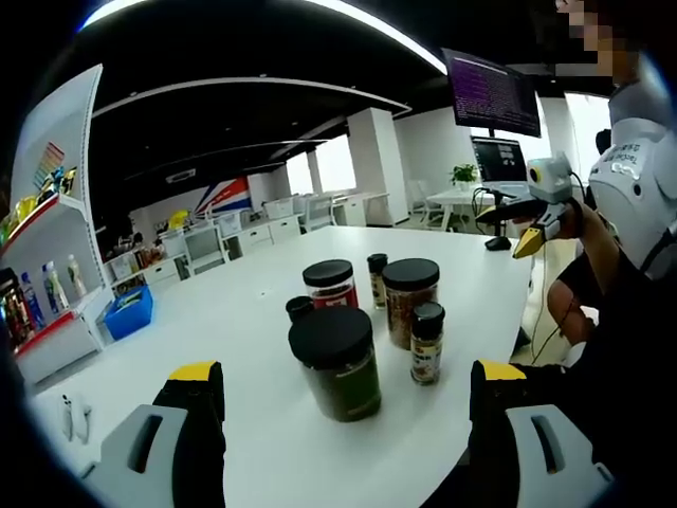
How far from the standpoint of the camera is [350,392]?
0.642 ft

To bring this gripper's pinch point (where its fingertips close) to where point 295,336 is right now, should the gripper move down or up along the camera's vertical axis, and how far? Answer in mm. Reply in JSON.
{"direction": "down", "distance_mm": 27}

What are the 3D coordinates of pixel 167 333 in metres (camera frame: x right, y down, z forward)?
(-0.496, 0.211, 0.444)

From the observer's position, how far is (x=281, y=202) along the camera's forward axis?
268.5 centimetres

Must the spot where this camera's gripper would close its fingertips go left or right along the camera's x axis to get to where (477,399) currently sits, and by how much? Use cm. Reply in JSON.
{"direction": "right", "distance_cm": 5.8}

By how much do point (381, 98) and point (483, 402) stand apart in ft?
15.216

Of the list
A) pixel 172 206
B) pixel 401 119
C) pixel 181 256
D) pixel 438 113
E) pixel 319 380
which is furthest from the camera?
pixel 172 206

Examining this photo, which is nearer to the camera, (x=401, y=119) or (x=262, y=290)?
(x=262, y=290)

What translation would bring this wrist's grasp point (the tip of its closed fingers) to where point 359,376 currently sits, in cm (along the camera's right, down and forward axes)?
(1.5, 6.3, 6.9)

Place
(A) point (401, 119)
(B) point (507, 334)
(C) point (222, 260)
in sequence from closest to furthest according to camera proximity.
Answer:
(B) point (507, 334) → (C) point (222, 260) → (A) point (401, 119)

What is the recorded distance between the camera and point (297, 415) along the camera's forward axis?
0.231m

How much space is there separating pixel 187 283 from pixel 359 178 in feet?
14.083

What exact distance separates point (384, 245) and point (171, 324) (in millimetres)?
802

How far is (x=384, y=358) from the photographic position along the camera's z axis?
0.314 m

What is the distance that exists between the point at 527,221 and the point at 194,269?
2547 millimetres

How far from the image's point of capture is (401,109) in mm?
4213

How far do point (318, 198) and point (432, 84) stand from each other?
313.2 cm

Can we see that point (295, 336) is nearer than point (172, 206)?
Yes

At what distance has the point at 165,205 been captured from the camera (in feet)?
16.468

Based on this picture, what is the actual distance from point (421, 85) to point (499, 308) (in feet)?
14.504

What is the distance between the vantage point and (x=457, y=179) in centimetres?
259.2

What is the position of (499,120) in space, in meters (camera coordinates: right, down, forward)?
(0.671, -0.602, 0.666)

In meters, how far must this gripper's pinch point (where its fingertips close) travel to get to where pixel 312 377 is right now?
0.101

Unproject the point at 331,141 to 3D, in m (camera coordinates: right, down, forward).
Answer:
(-0.399, -3.083, 5.359)

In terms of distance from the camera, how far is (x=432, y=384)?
0.244 m

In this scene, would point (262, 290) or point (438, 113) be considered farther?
point (438, 113)

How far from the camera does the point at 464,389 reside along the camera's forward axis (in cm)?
21.8
